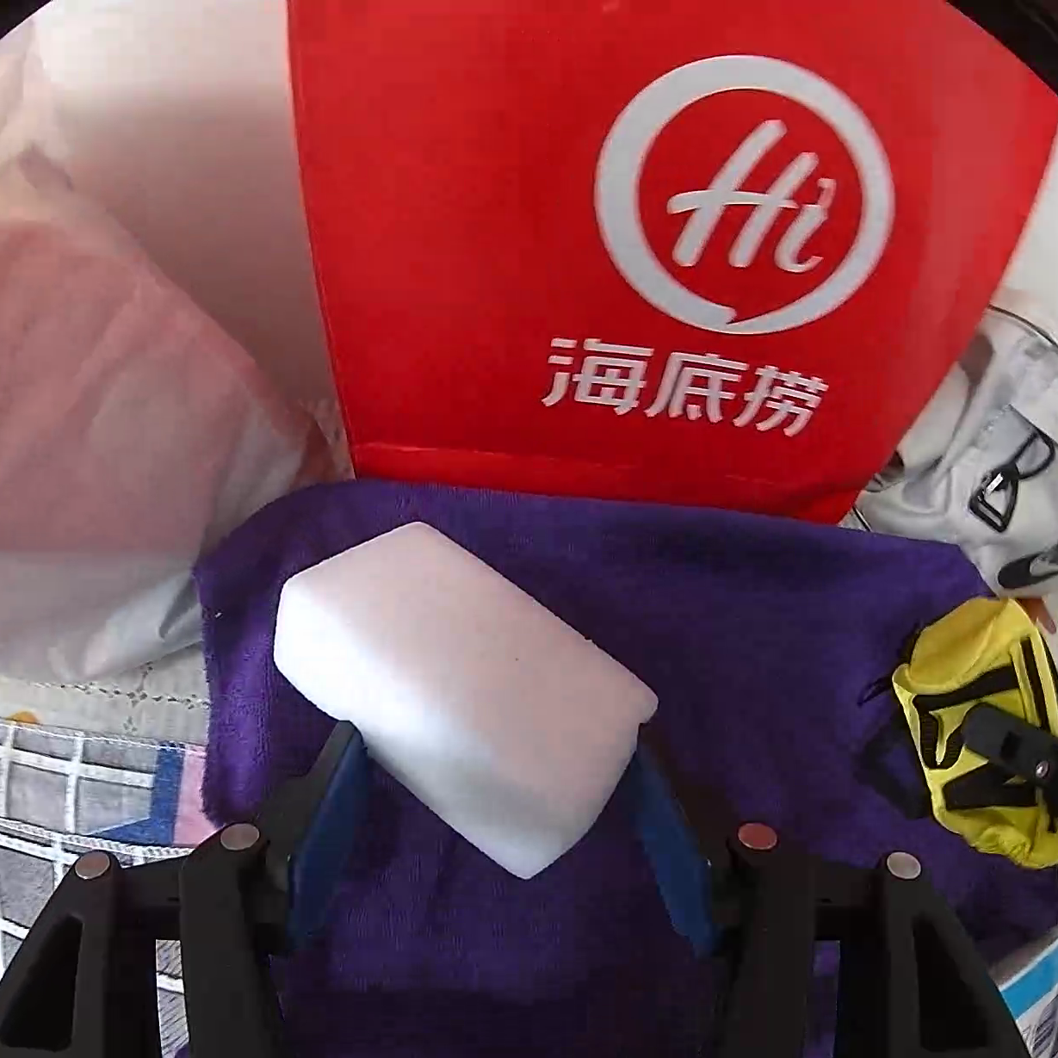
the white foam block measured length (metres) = 0.080
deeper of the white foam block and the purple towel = purple towel
